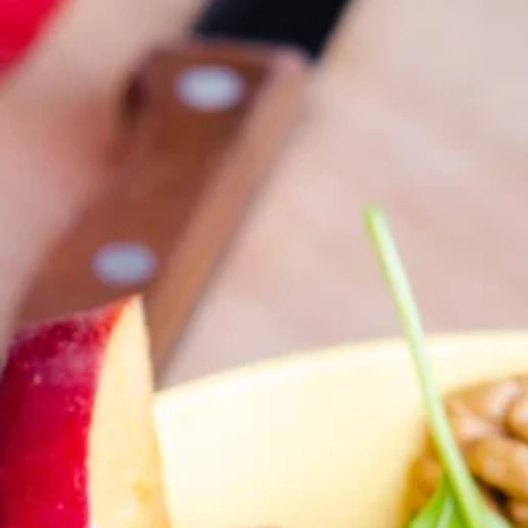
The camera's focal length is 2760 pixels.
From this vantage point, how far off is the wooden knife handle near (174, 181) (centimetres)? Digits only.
44.2
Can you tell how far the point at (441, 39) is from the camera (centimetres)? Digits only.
48.9
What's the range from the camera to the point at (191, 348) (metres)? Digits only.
0.432
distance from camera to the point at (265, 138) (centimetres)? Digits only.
45.7
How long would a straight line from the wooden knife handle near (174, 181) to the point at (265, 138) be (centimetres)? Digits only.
2.3
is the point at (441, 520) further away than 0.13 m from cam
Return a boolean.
true
